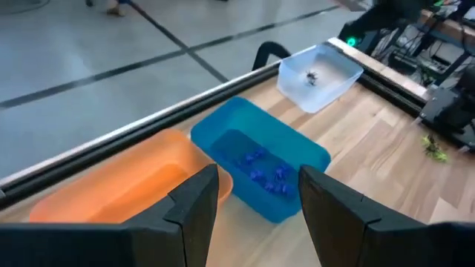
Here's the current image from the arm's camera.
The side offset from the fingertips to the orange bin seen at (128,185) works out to 16 cm left.
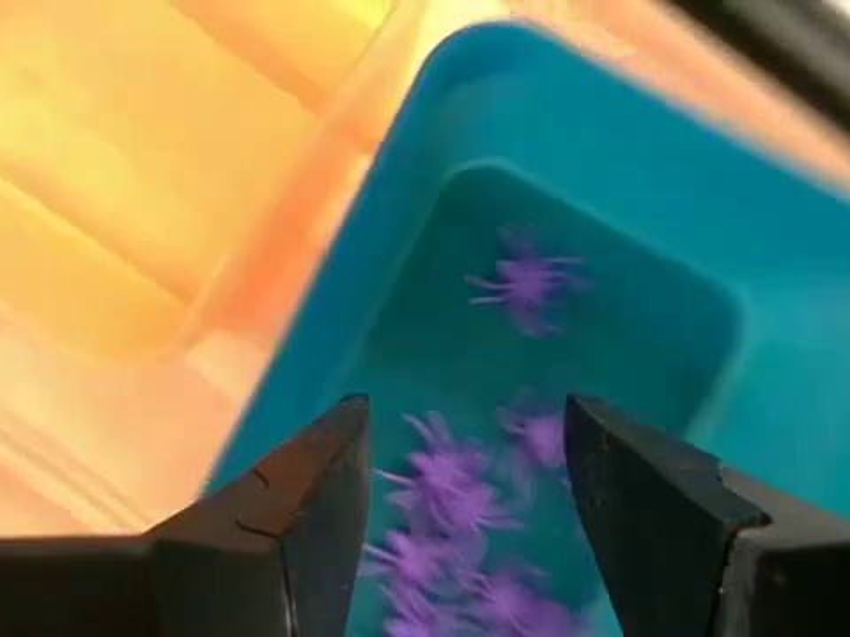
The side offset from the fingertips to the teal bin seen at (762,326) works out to 9 cm right.
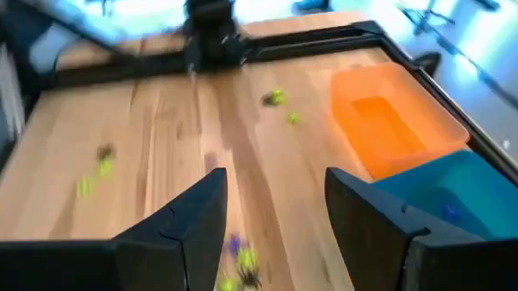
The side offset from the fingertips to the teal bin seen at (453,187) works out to 26 cm right.
